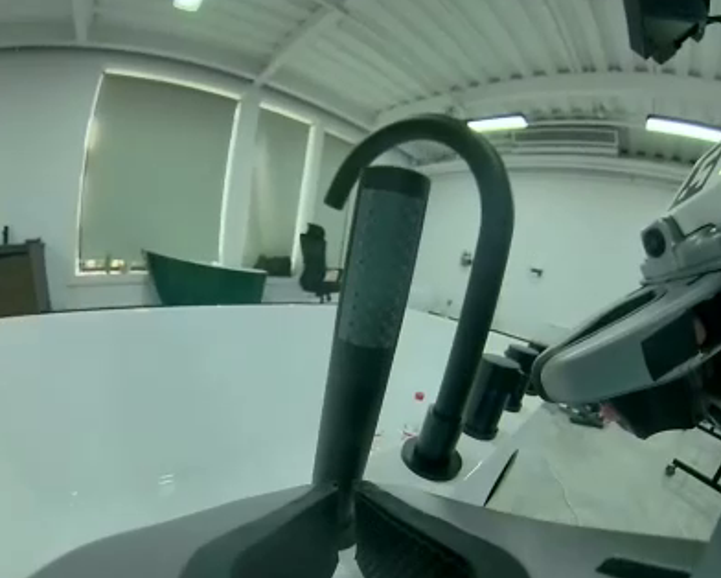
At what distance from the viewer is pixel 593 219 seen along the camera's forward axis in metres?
3.14

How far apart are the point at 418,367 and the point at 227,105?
3711mm

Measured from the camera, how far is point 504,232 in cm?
19.6

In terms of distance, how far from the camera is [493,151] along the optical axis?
206 millimetres

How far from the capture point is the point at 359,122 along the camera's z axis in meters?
3.80

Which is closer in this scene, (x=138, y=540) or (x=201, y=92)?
(x=138, y=540)

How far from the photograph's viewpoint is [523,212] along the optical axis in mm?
3857

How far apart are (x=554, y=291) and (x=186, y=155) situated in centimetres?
497.4

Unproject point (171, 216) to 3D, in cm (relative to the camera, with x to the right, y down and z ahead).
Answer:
(-212.8, -90.2, 281.4)

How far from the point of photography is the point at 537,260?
370.1cm

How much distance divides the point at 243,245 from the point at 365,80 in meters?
2.53

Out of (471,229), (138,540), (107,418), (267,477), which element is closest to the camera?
(138,540)

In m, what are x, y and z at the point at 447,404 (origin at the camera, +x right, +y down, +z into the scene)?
(0.075, 0.095, 0.216)

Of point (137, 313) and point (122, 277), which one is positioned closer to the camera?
point (137, 313)

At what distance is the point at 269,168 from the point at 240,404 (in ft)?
11.36

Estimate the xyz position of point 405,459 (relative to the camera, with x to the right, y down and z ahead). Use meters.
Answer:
(0.043, 0.153, 0.221)

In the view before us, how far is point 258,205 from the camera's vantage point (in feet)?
11.35

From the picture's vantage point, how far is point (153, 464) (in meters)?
0.50

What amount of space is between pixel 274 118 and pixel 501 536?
13.819 feet

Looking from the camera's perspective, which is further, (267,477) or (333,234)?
(333,234)

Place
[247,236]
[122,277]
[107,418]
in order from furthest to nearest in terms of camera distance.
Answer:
[247,236] > [122,277] > [107,418]

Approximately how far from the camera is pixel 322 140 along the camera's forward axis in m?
3.83

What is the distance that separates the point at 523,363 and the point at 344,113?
162.72 inches
